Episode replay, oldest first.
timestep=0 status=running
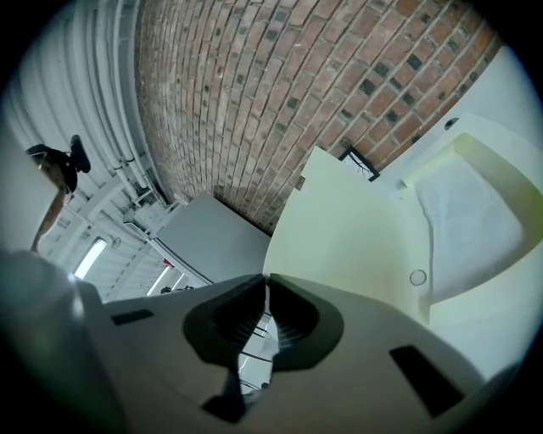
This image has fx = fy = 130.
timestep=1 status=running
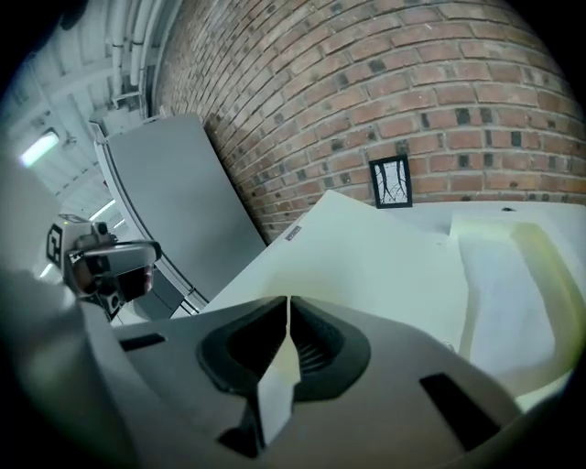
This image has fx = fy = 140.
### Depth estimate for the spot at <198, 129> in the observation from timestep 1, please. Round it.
The camera is 23 inches from the spot at <198, 129> in the observation from timestep 1.

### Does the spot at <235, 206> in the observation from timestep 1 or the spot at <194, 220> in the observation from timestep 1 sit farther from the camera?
The spot at <235, 206> in the observation from timestep 1 is deeper.

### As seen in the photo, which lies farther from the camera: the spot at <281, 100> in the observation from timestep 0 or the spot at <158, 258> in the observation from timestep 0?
The spot at <158, 258> in the observation from timestep 0 lies farther out.

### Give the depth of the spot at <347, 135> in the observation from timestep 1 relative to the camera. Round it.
The spot at <347, 135> in the observation from timestep 1 sits about 14 inches away.

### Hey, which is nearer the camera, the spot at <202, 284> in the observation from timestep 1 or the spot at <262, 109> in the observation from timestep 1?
The spot at <262, 109> in the observation from timestep 1 is closest.

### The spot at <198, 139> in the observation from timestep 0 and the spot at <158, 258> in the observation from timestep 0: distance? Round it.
177 inches or so.

